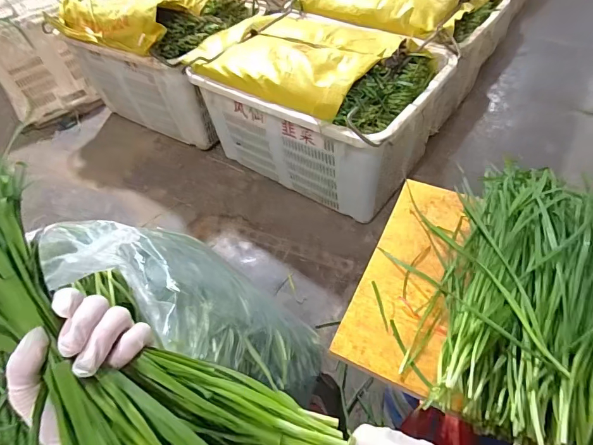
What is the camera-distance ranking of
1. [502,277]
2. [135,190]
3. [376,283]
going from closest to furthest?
[502,277], [376,283], [135,190]

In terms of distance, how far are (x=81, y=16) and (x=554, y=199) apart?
4.985 ft

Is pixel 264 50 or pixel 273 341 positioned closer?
pixel 273 341

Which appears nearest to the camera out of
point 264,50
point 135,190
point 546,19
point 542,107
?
point 264,50

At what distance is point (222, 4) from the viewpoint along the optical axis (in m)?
1.33

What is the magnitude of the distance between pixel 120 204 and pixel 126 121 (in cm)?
53.9

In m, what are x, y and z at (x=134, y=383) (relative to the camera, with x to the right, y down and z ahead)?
(-0.112, 0.111, 0.276)

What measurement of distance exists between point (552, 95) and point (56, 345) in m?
1.90

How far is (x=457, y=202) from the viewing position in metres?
0.68

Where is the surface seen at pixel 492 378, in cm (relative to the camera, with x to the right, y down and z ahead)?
(22.9, 18.2, 45.2)

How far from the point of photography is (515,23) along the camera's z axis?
6.220 feet

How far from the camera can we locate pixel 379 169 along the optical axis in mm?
1013

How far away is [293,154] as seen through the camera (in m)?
1.11

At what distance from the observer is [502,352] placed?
463mm

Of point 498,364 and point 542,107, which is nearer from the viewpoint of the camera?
point 498,364

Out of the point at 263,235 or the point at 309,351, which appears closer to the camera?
the point at 309,351

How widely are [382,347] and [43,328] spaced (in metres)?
0.40

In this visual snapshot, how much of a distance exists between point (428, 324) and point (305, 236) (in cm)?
65.5

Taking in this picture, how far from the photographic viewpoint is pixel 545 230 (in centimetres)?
55.5

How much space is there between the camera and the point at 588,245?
54.0cm

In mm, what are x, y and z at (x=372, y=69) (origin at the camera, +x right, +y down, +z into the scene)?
(185, -372, 922)

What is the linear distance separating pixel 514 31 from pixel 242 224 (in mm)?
1700

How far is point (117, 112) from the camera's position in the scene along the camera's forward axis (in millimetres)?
1725
